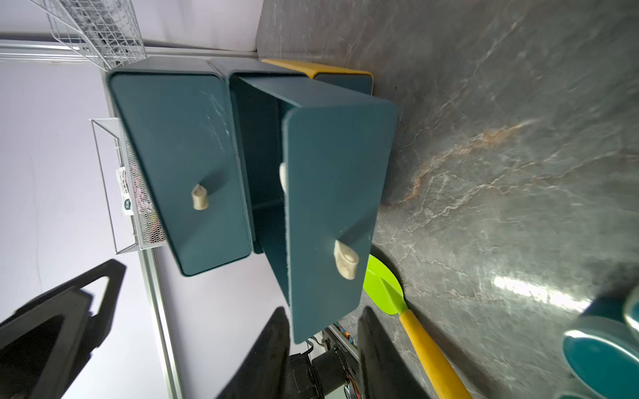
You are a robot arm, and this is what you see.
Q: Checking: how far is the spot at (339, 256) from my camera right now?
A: around 15 cm
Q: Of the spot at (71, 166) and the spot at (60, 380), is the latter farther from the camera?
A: no
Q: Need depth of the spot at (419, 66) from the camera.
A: around 19 cm
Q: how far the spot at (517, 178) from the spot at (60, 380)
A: around 31 cm
